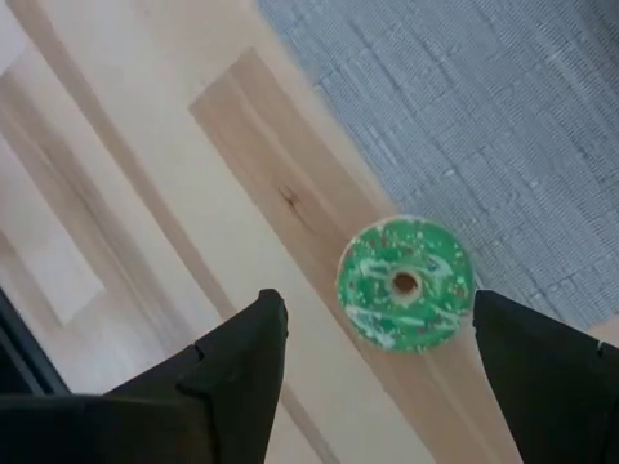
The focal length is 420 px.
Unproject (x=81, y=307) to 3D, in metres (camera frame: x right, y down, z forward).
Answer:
(-0.108, 0.036, 0.208)

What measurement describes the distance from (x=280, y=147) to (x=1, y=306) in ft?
0.560

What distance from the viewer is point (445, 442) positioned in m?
0.160

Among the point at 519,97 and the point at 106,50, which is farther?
the point at 106,50

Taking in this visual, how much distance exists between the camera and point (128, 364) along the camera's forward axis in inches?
8.02

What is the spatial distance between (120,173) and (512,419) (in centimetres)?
17.7

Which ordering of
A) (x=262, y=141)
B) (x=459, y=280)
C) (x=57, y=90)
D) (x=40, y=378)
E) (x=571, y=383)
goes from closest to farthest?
(x=571, y=383), (x=459, y=280), (x=262, y=141), (x=57, y=90), (x=40, y=378)

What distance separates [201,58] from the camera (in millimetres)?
172

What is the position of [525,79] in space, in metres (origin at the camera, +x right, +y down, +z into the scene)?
(0.073, -0.052, 0.136)

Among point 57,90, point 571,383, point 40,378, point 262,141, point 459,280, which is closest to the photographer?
point 571,383

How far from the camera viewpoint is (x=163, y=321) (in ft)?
0.638

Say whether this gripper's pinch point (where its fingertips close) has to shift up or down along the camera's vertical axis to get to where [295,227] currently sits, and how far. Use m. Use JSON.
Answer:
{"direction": "up", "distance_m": 0.021}

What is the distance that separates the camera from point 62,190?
0.202 m

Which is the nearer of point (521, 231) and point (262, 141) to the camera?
point (521, 231)

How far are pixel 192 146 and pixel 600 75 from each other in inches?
5.99

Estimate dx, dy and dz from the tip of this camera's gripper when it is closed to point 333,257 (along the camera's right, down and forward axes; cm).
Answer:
(-0.9, -0.9, 5.7)

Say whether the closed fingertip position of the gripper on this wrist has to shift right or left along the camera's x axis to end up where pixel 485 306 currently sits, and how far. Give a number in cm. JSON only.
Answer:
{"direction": "right", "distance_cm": 2.3}

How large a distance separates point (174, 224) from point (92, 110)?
0.208 feet

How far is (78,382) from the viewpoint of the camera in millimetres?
215

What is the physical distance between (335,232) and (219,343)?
0.093 m

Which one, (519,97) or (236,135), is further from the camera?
(236,135)

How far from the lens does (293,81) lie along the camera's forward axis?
161 mm

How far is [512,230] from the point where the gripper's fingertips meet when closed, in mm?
66

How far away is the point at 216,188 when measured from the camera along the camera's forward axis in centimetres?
17.7

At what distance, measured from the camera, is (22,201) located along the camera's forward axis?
0.690 feet

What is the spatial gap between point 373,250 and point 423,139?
1.75 inches

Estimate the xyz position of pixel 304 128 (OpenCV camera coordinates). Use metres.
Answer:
(-0.001, -0.040, 0.162)
